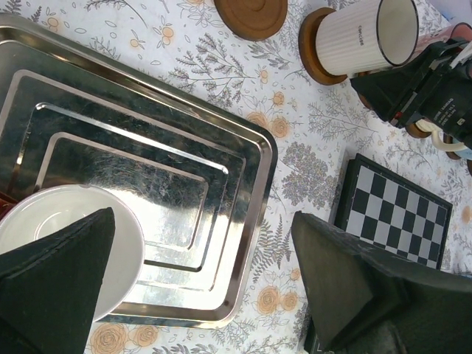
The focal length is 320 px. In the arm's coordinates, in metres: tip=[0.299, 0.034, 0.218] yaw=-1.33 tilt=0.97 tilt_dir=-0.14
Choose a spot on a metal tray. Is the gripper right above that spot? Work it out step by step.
Metal tray: at (53, 117)
Spot straight below the gripper: (110, 197)
Gap right in the picture ≈ -0.055 m
Gap up in the picture ≈ 0.077 m
Picture right, in the arm's axes = (cos(yaw), sin(yaw)) = (cos(-1.33), sin(-1.33)) = (0.238, -0.971)
Picture up, in the arm's axes = (-sin(yaw), cos(yaw)) = (0.971, 0.238)
Move = gap right * picture right + gap up * picture up = -0.055 * (0.238, -0.971) + 0.077 * (0.971, 0.238) = (0.062, 0.072) m
Target = tip + move = (0.299, 0.034) + (0.062, 0.072) = (0.361, 0.106) m
Length of the move = sqrt(0.062^2 + 0.072^2) = 0.095 m
Lined up (within 0.02 m)? 0.095 >= 0.02, so no
